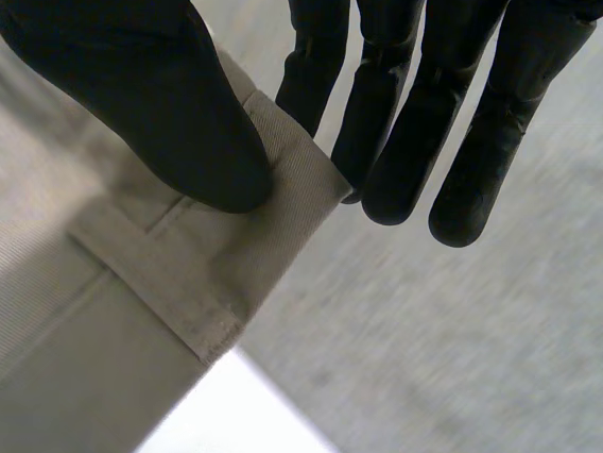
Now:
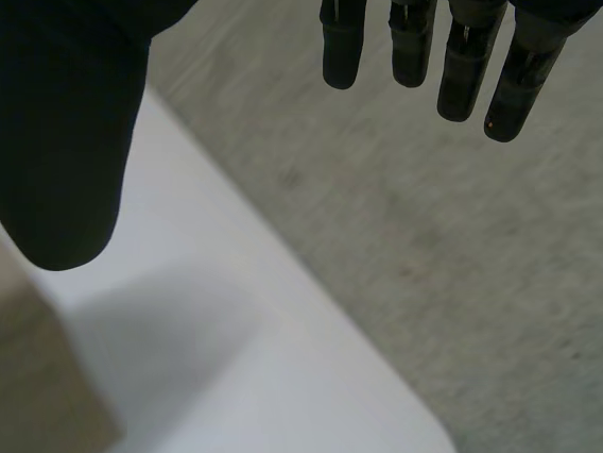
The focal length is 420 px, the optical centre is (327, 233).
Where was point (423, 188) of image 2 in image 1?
[436, 379]
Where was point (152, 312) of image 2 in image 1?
out of view
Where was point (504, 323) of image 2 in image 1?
out of view
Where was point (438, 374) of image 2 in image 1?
out of view
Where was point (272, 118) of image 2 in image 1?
[301, 328]
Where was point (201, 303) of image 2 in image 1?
out of view
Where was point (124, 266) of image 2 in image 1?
out of view
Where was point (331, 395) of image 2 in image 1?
out of view
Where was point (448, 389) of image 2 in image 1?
out of view
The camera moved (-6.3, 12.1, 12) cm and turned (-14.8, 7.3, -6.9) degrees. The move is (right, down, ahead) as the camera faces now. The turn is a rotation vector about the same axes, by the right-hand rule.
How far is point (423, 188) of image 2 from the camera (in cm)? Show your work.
Same point in image 1: (436, 379)
Lens distortion: small
Without the rotation = (436, 379) rotated by (14.8, -7.3, 6.9) degrees = (365, 271)
Parallax in y = 271 − 188 = 83 px
Pixels from centre = 271 − 233 = 38 px
Depth = (focal length × move down − pixels from centre × move ahead) / parallax = (420 × 12.1 − 38 × 12) / 83 = (5082 − 456) / 83 = 4626 / 83 = 55.7 cm
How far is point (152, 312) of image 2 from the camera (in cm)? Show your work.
Same point in image 1: out of view, so can't triangulate
Depth by eye ≈ 29.7 cm
